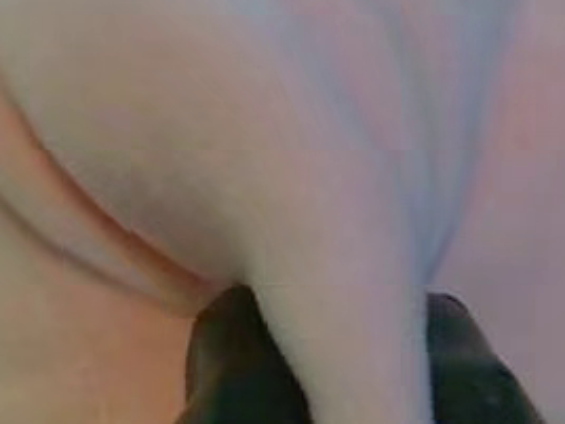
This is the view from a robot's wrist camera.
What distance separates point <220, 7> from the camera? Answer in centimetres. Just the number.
9.3
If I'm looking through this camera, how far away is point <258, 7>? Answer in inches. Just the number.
3.8
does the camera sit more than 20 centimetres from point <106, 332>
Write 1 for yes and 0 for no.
0
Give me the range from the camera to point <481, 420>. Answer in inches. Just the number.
2.6
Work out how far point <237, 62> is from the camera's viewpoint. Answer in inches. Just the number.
3.3
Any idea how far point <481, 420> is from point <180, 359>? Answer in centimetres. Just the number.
4.0
